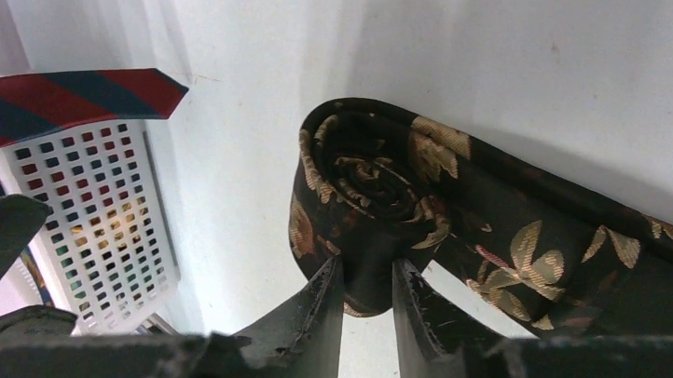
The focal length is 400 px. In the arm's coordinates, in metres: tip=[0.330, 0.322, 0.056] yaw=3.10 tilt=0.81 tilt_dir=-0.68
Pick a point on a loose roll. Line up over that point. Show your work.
Loose roll: at (371, 190)
Where the gripper would land: (366, 265)
Error right in the picture ≈ -0.005 m
Error up in the picture ≈ 0.026 m
Picture right, in the arm's axes = (cos(yaw), sin(yaw)) = (cos(3.10), sin(3.10)) = (-0.999, 0.042)
Picture up, in the arm's axes = (-sin(yaw), cos(yaw)) = (-0.042, -0.999)
Move = error right · picture right + error up · picture up = -0.005 · (-0.999, 0.042) + 0.026 · (-0.042, -0.999) = (0.004, -0.026) m
Goal = tip + move = (0.330, 0.322) + (0.004, -0.026) = (0.334, 0.296) m
Length of the move = √(0.004² + (-0.026)²) = 0.026 m
Lined up to begin with (within 0.02 m)? 0.026 ≥ 0.02, so no
